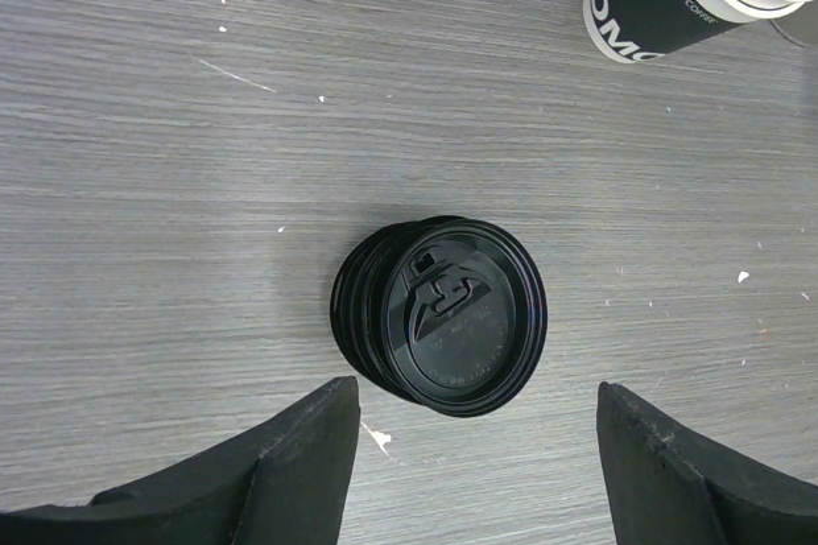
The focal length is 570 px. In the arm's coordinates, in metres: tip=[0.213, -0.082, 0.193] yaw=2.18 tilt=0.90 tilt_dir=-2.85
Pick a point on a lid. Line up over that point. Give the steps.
Lid: pixel (463, 323)
Going straight down, the gripper lands at: (386, 352)
Gap right in the picture ~ 0.041 m
Gap up in the picture ~ 0.012 m
Picture right, in the arm's axes = (cos(yaw), sin(yaw)) = (cos(2.18), sin(2.18)) = (-0.572, 0.820)
Picture up, in the arm's axes = (-sin(yaw), cos(yaw)) = (-0.820, -0.572)
Move = gap right * picture right + gap up * picture up = 0.041 * (-0.572, 0.820) + 0.012 * (-0.820, -0.572) = (-0.033, 0.027) m
Target = tip + move = (0.213, -0.082) + (-0.033, 0.027) = (0.180, -0.055) m
Distance to move = sqrt((-0.033)**2 + 0.027**2) = 0.043 m
Lined up before moving (within 0.02 m)? 0.043 >= 0.02, so no
